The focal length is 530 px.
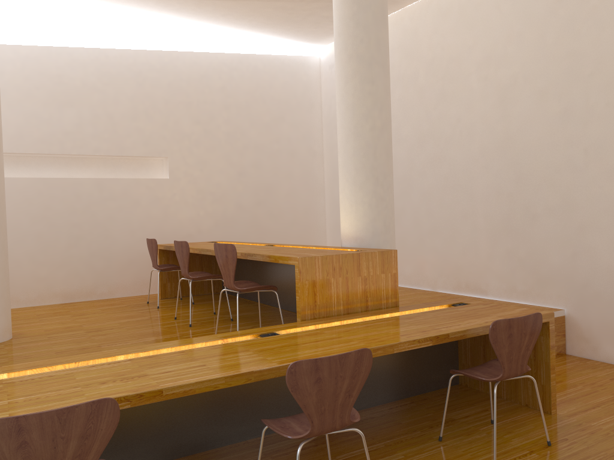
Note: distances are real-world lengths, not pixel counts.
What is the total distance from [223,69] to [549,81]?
3962mm

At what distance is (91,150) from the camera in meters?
6.00

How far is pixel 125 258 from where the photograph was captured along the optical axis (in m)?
6.19

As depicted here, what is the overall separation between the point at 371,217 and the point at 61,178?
371cm

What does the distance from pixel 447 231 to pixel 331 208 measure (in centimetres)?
221

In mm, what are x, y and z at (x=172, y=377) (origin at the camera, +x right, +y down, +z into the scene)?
(-531, 583, 2107)

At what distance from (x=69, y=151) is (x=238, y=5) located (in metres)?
2.47

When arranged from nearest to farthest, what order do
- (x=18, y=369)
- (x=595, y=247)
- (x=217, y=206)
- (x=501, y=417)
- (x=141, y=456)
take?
(x=18, y=369) < (x=141, y=456) < (x=501, y=417) < (x=595, y=247) < (x=217, y=206)

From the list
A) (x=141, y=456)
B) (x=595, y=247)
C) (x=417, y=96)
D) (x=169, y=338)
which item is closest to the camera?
(x=141, y=456)

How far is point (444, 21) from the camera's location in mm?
5472

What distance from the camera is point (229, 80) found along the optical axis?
22.4 feet

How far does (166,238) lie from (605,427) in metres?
4.94

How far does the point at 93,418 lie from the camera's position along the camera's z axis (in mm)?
1583

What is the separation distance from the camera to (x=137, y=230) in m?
6.25

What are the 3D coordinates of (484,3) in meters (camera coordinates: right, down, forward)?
(1.68, -2.15, 5.03)

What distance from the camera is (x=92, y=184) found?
6.01m

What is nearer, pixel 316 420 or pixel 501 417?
pixel 316 420

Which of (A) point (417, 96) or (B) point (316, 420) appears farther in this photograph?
(A) point (417, 96)

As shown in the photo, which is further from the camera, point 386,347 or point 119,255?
point 119,255

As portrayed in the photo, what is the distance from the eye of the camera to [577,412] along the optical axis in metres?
3.16

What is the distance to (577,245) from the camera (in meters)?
4.33

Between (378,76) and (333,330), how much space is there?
2.08 metres

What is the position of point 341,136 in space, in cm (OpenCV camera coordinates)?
(27, -72, 410)
